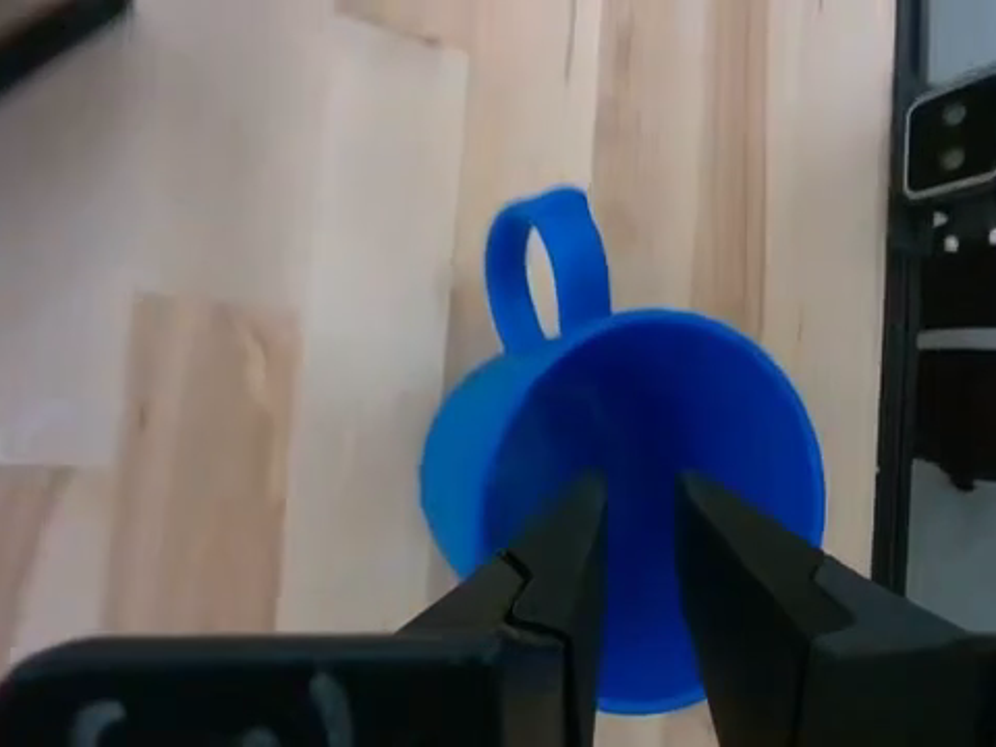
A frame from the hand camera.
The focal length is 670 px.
If the items were numbered upward starting from the bottom of the picture, which of the handle located at 555,210 or the blue mug located at 646,397 gets the smaller number?
Answer: The blue mug
Rotate this image 180 degrees: would the blue mug located at 646,397 then appear higher than the handle located at 555,210?
Answer: Yes
